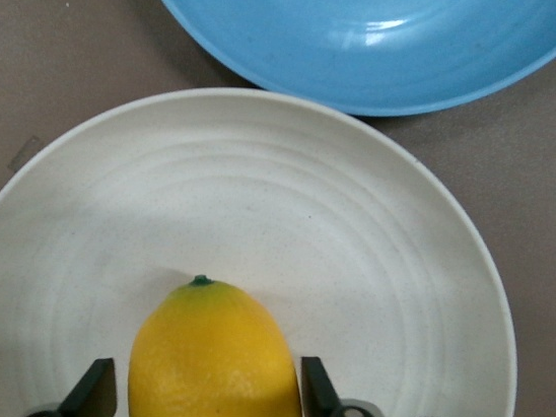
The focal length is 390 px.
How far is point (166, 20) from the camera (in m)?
0.169
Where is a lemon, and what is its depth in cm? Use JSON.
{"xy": [215, 384], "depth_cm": 11.9}
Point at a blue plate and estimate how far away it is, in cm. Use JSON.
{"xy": [362, 33], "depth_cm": 16.3}
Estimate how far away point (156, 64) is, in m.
0.171
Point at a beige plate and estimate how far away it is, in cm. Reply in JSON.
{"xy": [395, 266], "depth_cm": 16.4}
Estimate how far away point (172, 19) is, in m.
0.169
